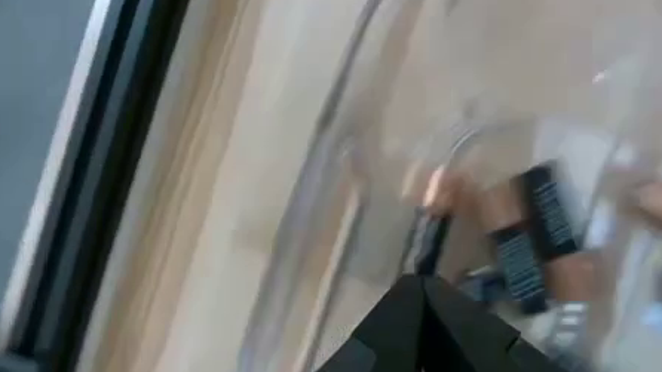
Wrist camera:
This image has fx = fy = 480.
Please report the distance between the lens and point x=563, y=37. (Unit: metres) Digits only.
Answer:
0.176
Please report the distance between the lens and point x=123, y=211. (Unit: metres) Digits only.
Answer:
0.222
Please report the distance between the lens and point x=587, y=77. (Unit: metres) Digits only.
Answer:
0.172
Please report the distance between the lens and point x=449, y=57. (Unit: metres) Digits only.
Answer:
0.187
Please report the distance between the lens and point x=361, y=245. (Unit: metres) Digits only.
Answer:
0.192
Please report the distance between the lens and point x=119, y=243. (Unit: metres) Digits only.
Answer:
0.222
